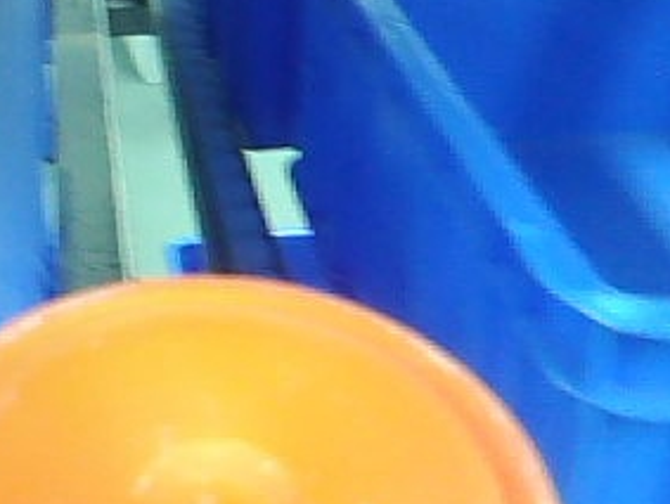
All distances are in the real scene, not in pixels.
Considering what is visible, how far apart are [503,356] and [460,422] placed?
26.5 centimetres

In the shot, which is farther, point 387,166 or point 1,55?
point 387,166

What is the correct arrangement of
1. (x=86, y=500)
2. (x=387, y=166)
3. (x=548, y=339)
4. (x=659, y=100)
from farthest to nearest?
1. (x=659, y=100)
2. (x=387, y=166)
3. (x=548, y=339)
4. (x=86, y=500)

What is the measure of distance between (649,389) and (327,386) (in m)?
0.23

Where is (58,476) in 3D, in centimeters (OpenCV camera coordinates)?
(-2.0, 1.6, 8.1)

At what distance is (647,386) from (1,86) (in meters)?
0.21

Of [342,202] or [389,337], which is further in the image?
[342,202]

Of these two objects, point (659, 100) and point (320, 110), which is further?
point (659, 100)

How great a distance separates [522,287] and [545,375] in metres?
0.03

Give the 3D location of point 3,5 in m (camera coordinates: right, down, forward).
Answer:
(-0.122, -0.092, 0.424)

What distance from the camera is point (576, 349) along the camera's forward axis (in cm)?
30.5

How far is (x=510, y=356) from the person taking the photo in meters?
0.35

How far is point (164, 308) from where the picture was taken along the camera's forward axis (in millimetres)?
94

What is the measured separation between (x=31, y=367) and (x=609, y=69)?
651mm

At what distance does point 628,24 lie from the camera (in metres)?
0.69

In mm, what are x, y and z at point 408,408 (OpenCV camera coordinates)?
(6, 12, 91)

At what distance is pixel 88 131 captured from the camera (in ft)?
2.18

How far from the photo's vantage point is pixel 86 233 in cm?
58.4

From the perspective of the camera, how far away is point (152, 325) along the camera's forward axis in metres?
0.09

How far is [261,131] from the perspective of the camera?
696 millimetres

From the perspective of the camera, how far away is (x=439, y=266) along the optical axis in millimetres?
407

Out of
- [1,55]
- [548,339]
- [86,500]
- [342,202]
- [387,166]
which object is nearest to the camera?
[86,500]

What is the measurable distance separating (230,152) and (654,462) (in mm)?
417
